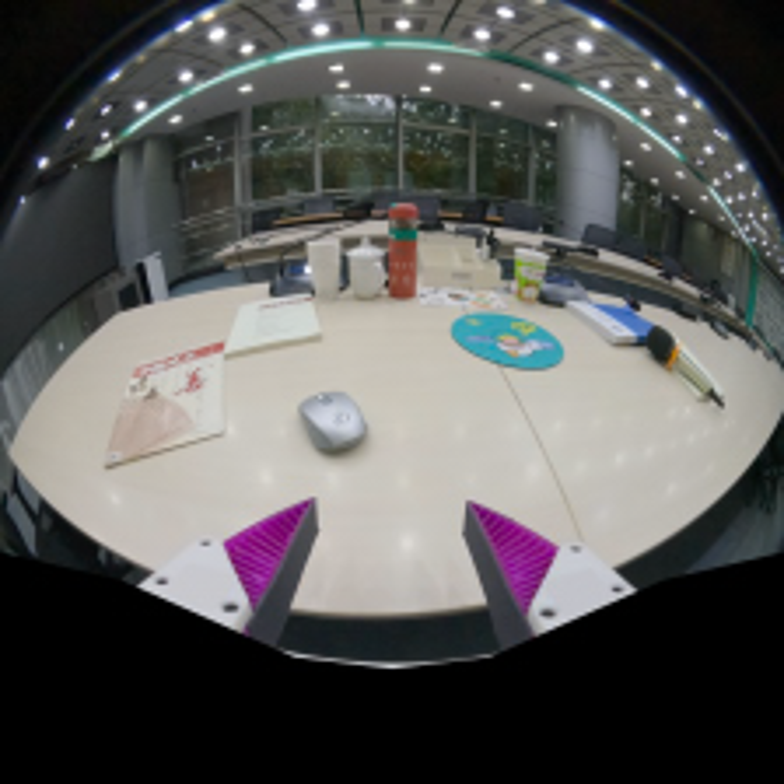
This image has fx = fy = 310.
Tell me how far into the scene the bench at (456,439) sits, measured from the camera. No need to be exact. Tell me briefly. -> Maybe 0.34 metres.
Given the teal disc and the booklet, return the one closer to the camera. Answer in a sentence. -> That's the booklet.
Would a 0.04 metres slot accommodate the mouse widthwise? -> no
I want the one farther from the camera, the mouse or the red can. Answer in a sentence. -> The red can is further away.
